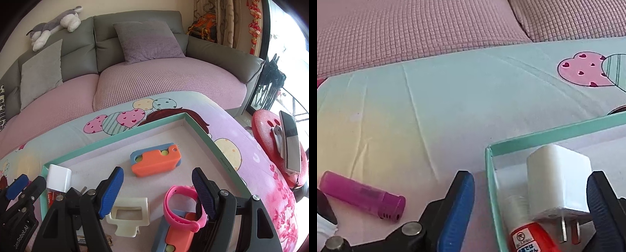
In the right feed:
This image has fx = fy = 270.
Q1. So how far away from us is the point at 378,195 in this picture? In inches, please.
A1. That's 7.4 in.

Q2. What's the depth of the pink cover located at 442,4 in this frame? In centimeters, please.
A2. 40.2 cm.

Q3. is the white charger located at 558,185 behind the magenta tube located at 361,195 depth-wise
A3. No.

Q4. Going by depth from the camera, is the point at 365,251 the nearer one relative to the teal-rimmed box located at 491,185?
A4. Yes.

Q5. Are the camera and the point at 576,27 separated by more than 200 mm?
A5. Yes.

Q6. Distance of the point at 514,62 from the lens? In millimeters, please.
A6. About 274 mm.

